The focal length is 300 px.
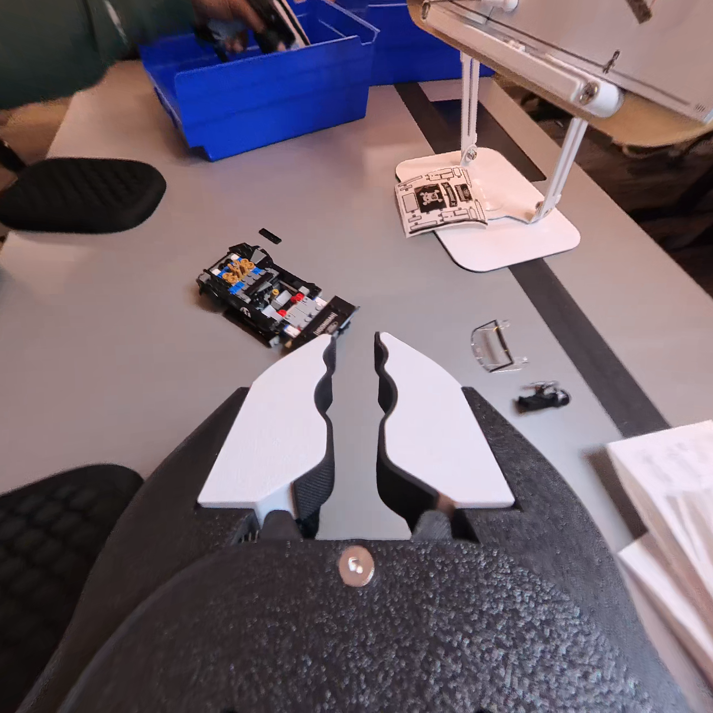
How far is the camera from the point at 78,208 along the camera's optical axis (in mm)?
348

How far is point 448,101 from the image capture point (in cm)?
53.1

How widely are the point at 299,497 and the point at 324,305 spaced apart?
0.760 ft

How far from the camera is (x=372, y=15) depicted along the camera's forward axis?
467mm

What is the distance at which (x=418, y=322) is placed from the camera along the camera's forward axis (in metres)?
0.303

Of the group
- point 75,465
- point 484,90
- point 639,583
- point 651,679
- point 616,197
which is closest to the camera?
point 651,679

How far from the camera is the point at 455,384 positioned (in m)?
0.097

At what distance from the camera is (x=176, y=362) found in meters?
0.277

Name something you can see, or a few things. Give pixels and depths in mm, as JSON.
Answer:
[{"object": "half-built car", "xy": [270, 299], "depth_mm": 299}]

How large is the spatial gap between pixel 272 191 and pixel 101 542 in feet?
1.323

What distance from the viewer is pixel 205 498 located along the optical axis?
0.064 meters

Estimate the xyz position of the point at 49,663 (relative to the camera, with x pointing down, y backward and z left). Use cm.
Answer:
(17.0, -16.5, 17.0)

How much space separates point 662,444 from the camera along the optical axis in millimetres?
234

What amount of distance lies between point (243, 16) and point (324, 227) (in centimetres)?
28.6

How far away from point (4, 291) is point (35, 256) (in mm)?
51

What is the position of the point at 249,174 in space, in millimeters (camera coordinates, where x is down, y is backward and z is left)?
(-256, -420, 150)

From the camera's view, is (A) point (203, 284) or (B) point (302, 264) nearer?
(A) point (203, 284)

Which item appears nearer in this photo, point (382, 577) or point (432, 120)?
point (382, 577)
